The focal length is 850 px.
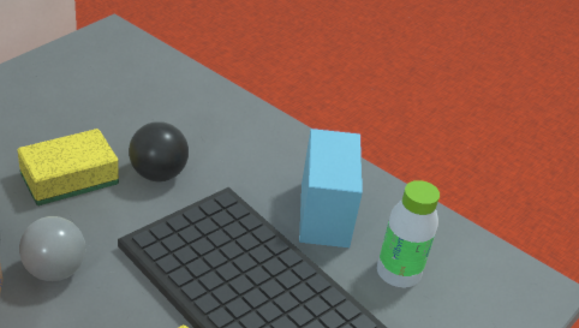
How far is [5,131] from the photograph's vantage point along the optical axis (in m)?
0.887

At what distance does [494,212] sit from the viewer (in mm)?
2303

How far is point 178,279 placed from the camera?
73.2cm

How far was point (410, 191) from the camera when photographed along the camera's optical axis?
73.2 centimetres

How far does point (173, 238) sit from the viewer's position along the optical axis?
0.770m

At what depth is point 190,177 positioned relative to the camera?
2.836 ft

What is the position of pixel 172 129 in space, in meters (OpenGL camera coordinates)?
(-0.115, 0.034, -0.830)

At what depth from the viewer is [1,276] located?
0.723 m

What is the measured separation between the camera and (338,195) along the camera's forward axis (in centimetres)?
76.9

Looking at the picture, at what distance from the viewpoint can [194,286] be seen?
72.8cm

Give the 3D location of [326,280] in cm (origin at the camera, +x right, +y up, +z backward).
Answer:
(3.2, -10.4, -75.2)
